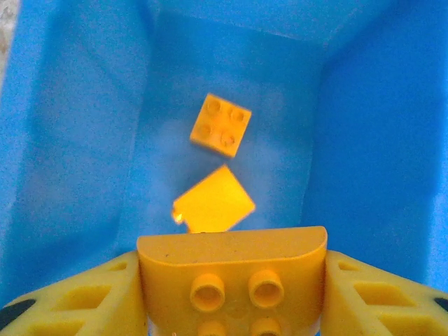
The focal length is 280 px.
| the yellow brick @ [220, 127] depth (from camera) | 177 mm |
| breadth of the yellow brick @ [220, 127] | 31 mm |
